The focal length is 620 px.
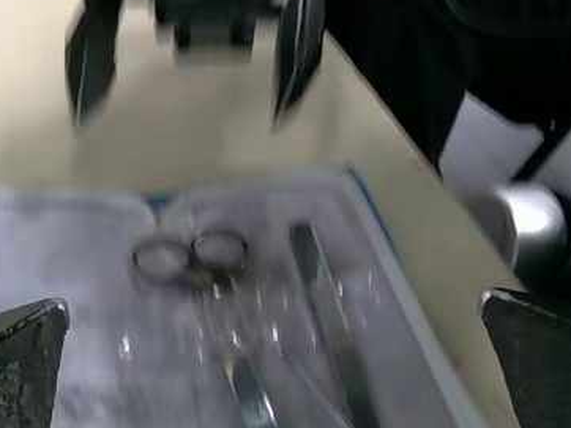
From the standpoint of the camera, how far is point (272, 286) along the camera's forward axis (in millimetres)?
219

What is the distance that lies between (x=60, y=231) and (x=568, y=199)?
0.345 meters

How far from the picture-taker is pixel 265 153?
294 millimetres

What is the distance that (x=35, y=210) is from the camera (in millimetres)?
245

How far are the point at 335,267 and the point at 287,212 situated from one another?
36 millimetres

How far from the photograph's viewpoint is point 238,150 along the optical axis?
29.5 cm

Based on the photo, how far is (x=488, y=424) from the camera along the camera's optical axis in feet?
0.608

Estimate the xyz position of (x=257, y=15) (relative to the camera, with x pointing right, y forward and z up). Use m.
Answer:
(-0.012, 0.275, 0.086)

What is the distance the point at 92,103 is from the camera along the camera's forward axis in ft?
0.775

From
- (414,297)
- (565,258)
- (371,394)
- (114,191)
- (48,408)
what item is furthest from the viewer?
(565,258)

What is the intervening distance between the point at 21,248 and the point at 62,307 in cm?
14.5

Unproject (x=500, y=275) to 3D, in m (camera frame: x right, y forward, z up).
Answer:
(0.079, 0.237, -0.023)

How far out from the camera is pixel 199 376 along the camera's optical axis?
0.189 metres

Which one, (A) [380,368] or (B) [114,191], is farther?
(B) [114,191]

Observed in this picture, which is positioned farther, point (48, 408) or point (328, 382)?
point (328, 382)

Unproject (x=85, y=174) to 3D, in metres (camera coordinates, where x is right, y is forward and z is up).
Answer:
(-0.092, 0.280, 0.018)

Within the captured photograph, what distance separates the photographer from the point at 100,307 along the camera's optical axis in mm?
205

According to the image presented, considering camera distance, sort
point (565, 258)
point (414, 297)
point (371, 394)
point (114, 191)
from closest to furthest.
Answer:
point (371, 394)
point (414, 297)
point (114, 191)
point (565, 258)

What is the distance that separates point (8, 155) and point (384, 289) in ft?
0.626

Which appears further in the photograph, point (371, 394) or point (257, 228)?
point (257, 228)

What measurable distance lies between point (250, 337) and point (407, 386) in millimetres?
51

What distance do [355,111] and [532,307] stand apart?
24.6 cm

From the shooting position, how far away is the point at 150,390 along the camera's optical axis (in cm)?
18.1
